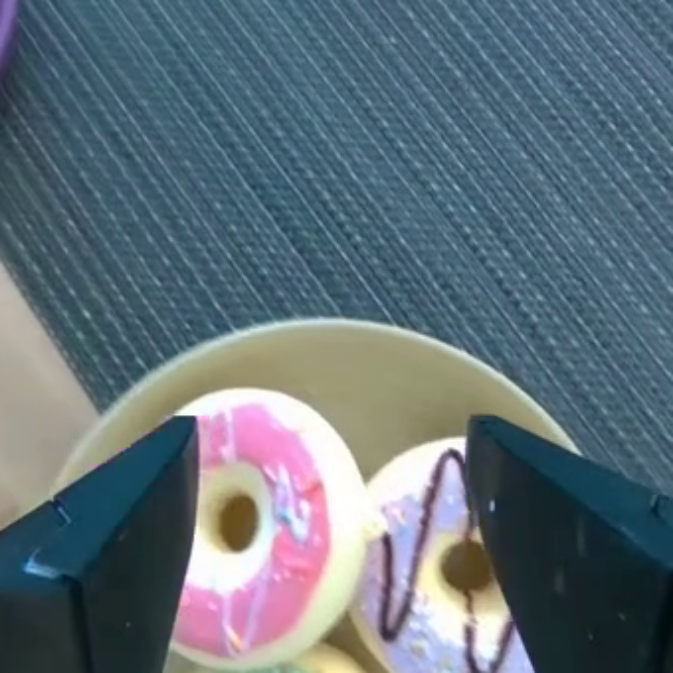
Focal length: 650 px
From the fingertips, how would one move along the gripper's axes to arrive at the pink donut near (248, 513)? -> Left by 0.022m, down by 0.063m, forward by 0.073m.
Looking down the gripper's axis, how far ahead of the tips is the cream plate near (309, 355)? -> Approx. 0.110m.
by how far is the white-brown donut near (436, 563) above or below the gripper axis in the wrist cam image -> Down by 0.078m.
Left or right of the gripper: the white-brown donut near (436, 563)? -> Right.
Sideways distance, fingertips to the cream plate near (309, 355)? -> Left by 0.003m.
